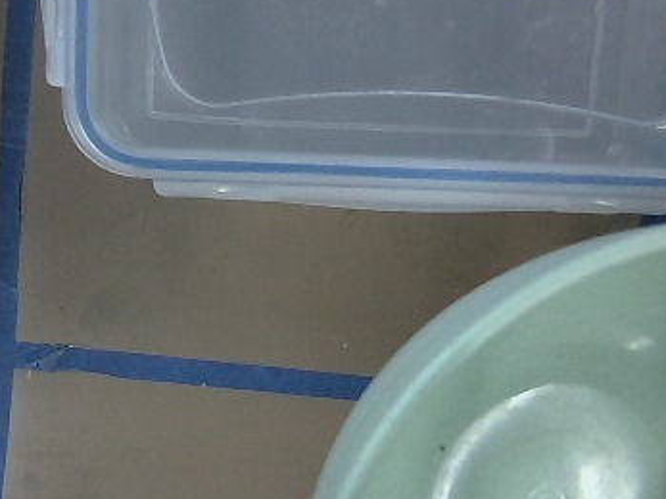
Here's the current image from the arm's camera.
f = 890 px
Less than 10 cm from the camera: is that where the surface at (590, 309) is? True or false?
False.
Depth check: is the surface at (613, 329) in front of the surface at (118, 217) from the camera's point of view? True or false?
True.
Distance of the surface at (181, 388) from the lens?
Roughly 33.1 cm.
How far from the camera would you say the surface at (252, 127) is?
Roughly 31.8 cm.
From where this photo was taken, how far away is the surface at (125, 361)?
Roughly 32.7 cm.
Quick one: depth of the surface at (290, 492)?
Roughly 34.0 cm.
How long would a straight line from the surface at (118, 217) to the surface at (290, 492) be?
Roughly 12.4 cm.
